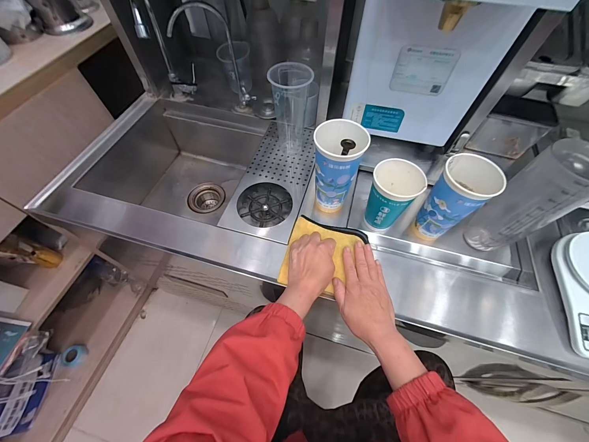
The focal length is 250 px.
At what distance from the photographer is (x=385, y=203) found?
0.431 meters

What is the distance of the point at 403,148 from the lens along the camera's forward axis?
2.009 feet

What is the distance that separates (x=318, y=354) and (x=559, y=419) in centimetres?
86.8

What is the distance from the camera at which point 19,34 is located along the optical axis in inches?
23.20

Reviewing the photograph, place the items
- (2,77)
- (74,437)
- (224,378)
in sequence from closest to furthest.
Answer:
(224,378) → (2,77) → (74,437)

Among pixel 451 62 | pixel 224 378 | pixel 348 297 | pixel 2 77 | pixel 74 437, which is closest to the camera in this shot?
pixel 224 378

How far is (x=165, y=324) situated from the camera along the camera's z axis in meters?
1.062

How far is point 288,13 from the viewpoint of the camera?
0.602m

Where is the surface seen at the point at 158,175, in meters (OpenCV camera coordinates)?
(-0.438, -0.147, 0.799)

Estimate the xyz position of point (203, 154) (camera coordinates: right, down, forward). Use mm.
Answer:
(-313, -231, 855)

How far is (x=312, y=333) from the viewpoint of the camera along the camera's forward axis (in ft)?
3.375

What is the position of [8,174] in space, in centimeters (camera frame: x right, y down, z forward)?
(-63.1, -10.2, 54.6)

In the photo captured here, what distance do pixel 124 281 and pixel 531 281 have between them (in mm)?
1328

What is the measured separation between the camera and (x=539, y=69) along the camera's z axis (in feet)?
1.427

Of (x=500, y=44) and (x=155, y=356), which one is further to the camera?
(x=155, y=356)

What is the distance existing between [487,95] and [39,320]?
4.116 ft

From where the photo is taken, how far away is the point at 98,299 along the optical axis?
1061 millimetres

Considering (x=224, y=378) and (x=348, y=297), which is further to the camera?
(x=348, y=297)

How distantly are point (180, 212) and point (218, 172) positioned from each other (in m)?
0.179

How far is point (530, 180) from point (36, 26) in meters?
1.111

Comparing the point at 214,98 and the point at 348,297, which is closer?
the point at 348,297

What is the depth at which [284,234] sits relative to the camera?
0.513 m

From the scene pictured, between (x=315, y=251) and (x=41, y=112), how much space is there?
0.715 m
